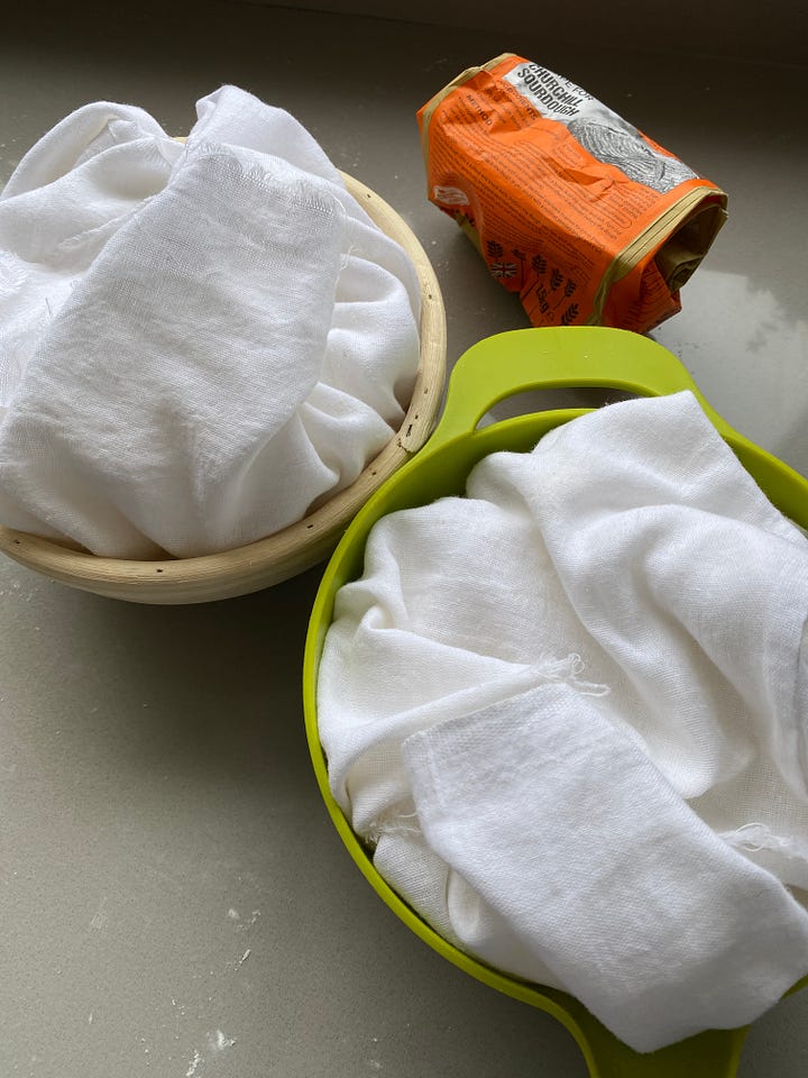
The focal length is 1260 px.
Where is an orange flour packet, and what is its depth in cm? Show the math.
Pixel: (566, 197)
Opposite edges: (435, 96), (680, 286)
Size in pixels = √((680 - 435)² + (286 - 96)²) = 310 px
Actual size ≈ 15.2 cm
Depth = focal length × actual size / size in pixels = 1260 × 15.2 / 310 = 61.8 cm
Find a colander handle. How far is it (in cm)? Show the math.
Pixel: (560, 371)
Opposite edges: (450, 380), (677, 362)
Size in pixels = √((677 - 450)² + (380 - 362)²) = 228 px
Actual size ≈ 10.1 cm
Depth = focal length × actual size / size in pixels = 1260 × 10.1 / 228 = 55.8 cm
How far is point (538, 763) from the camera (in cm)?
46.4
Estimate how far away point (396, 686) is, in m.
0.496
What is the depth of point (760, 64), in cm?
77.6
